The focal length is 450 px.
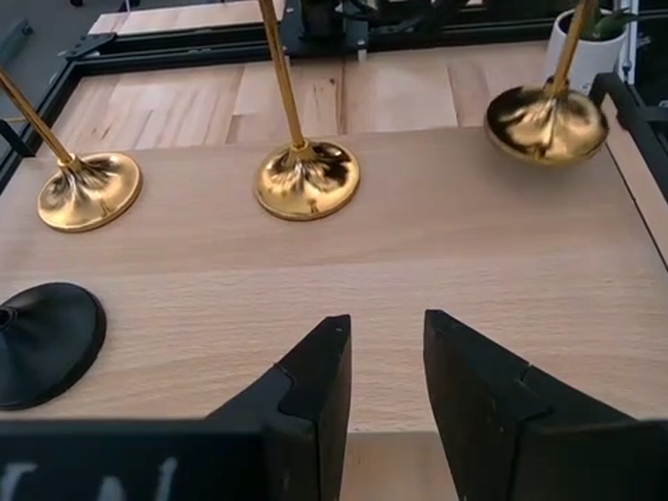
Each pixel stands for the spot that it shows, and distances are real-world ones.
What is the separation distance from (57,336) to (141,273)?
5.2 centimetres

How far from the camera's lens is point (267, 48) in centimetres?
64.0

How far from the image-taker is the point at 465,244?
24.7cm

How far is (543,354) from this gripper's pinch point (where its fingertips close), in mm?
131

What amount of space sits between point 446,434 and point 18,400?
0.217 meters

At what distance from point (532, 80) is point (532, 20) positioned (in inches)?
4.74

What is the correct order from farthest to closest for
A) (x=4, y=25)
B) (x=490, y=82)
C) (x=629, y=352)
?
(x=4, y=25) > (x=490, y=82) > (x=629, y=352)

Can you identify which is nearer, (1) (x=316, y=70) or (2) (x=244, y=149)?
(2) (x=244, y=149)

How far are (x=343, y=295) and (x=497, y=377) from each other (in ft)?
0.553

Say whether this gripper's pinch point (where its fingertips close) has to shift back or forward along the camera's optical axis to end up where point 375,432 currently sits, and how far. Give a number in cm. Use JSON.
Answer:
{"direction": "forward", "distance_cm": 8.6}

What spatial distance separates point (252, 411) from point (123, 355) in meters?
0.197

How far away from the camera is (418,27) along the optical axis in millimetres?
610

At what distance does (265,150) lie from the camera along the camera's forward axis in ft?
1.026

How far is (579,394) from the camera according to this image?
0.209 feet

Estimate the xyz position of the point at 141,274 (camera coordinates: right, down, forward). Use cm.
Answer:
(-11.0, 1.4, 26.0)

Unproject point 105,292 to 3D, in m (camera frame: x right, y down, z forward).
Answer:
(-0.128, 0.024, 0.256)

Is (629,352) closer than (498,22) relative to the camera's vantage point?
Yes

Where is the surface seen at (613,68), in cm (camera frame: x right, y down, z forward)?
(32.2, -20.9, 50.6)

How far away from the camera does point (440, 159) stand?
0.288m

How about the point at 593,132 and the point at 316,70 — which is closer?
the point at 593,132

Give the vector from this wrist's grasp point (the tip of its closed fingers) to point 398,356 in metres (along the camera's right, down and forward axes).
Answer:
(0.017, 0.031, 0.104)

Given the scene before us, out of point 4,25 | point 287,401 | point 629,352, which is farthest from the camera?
point 4,25

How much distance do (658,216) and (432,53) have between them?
456 millimetres

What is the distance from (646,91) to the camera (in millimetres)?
647

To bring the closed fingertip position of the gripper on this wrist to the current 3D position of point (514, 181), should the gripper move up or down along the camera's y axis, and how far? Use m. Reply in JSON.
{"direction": "up", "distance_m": 0.062}

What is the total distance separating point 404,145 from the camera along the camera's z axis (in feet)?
0.984

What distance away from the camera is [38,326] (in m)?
0.229
